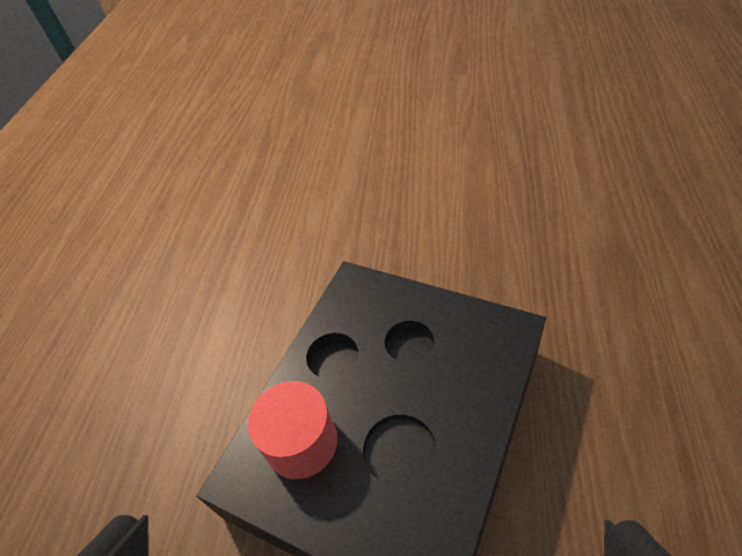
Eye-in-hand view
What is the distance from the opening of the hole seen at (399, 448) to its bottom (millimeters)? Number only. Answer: 6
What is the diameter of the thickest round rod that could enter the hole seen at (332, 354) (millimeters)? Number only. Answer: 35
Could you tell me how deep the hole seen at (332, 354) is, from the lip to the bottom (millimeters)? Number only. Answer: 13
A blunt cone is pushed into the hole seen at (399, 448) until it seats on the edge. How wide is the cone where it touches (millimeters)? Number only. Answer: 42
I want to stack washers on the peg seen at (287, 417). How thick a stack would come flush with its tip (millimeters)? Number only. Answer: 34
